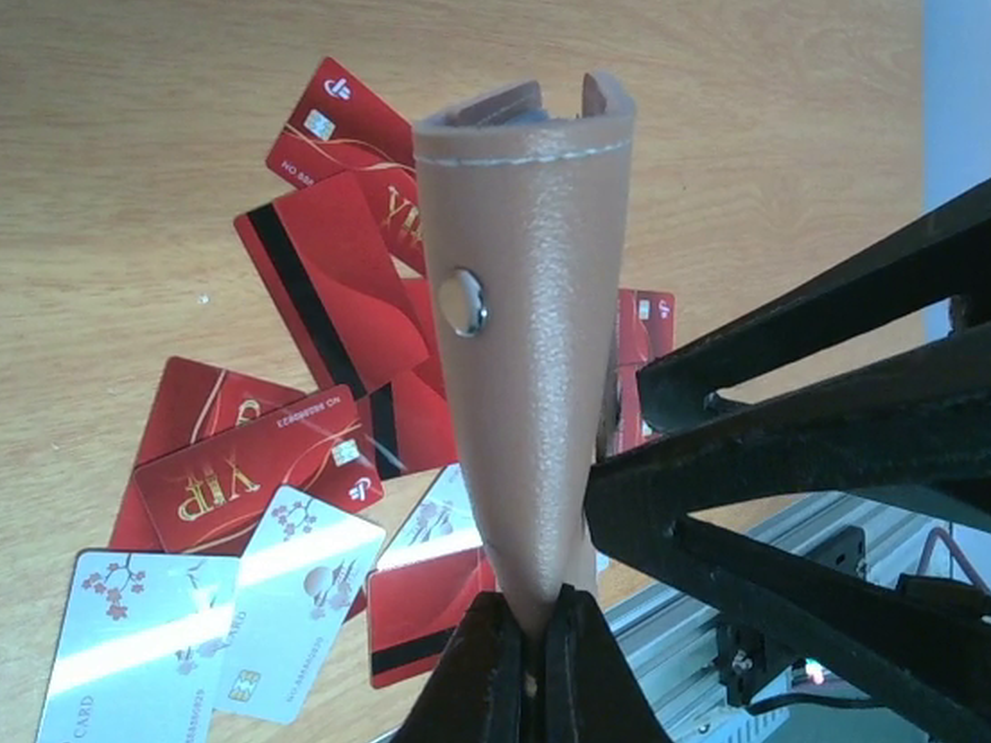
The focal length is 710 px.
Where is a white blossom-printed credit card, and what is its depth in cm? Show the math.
Pixel: (124, 725)
Edges: (54, 667), (212, 700)
Span in pixels = √((212 − 54)² + (700 − 667)²) = 161 px
Real span ≈ 5.5 cm
Depth = focal length × real span ÷ span in pixels = 710 × 5.5 ÷ 161 = 24.3 cm
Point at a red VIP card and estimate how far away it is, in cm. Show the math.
Pixel: (203, 492)
Edges: (151, 518), (363, 443)
Span in pixels = √((363 − 151)² + (518 − 443)²) = 225 px
Real span ≈ 8.3 cm
Depth = focal length × real span ÷ span in pixels = 710 × 8.3 ÷ 225 = 26.2 cm
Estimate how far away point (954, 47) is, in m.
0.635
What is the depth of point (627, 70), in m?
0.385
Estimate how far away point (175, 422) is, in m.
0.249
